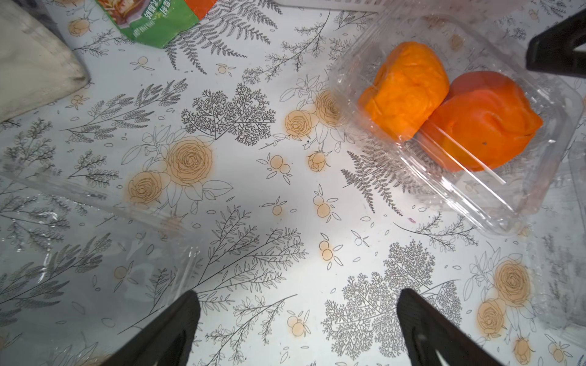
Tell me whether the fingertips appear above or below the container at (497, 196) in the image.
below
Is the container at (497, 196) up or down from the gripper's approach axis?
down
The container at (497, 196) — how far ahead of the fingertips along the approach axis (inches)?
approximately 5 in
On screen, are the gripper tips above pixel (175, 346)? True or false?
true
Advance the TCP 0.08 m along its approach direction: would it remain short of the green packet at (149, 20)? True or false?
true
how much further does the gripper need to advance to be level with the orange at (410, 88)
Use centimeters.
approximately 11 cm
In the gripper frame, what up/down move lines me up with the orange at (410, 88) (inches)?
3 in up
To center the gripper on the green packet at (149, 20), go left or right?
left
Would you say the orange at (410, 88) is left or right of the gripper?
right
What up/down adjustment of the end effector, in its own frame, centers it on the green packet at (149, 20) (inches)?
5 in up
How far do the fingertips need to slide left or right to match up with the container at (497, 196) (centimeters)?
21 cm right
